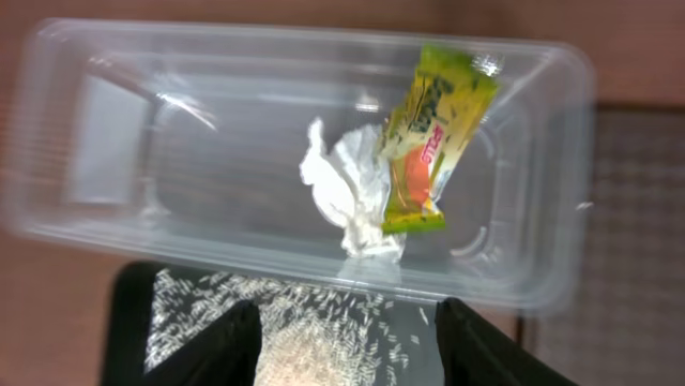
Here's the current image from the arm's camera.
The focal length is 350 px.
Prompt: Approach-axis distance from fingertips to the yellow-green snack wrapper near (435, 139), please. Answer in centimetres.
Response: approximately 14.2 centimetres

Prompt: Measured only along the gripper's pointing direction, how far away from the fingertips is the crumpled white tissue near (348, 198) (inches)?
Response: approximately 5.4 inches

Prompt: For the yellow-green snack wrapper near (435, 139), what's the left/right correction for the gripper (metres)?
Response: right by 0.057 metres

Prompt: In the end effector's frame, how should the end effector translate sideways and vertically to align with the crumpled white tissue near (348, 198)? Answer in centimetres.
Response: right by 0.3 centimetres and down by 3.4 centimetres

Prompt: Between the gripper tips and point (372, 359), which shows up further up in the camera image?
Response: the gripper tips

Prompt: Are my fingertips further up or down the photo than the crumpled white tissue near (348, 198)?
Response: down

